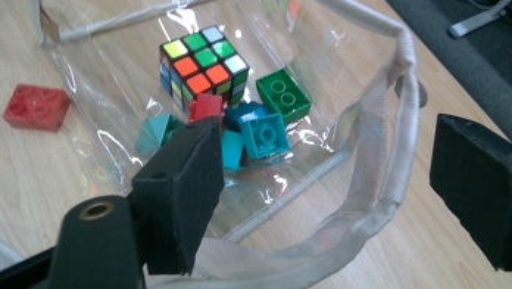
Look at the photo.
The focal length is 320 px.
Robot gripper fingers open to 9 centimeters: is the green brick near (283, 95) too wide to fit between them? No
In the wrist camera image, does the puzzle cube near (203, 68) need to be moved right or left to be at the green brick near (283, 95)? right
To reach the puzzle cube near (203, 68), does the red brick near (36, 106) need to go left or right, judging by the image? right
